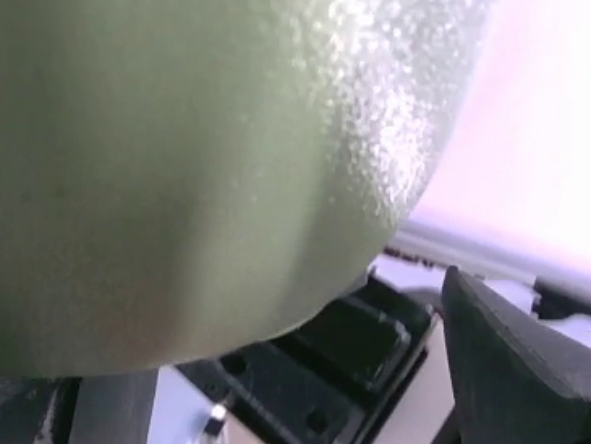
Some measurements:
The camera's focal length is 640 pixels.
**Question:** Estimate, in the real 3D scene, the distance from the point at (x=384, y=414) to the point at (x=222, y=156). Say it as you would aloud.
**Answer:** seven inches

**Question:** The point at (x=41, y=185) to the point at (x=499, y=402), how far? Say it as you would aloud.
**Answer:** three inches

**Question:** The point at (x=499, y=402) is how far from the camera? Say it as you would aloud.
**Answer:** four inches

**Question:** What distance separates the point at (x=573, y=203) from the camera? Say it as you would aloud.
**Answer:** twenty-nine inches

